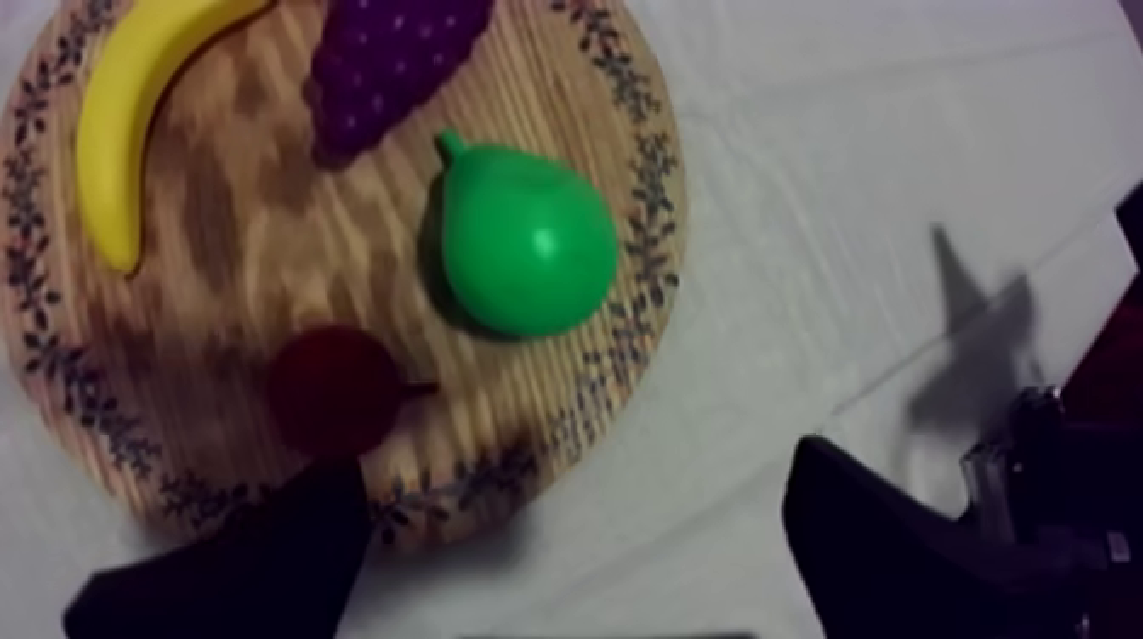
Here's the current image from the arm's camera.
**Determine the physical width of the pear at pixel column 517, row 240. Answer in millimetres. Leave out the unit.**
65

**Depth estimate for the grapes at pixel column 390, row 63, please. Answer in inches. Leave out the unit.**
9.2

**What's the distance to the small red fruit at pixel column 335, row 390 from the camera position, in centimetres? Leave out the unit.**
22.3

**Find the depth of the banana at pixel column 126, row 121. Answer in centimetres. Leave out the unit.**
20.7

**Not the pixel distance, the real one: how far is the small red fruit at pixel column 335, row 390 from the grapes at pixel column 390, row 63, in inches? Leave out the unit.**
4.9

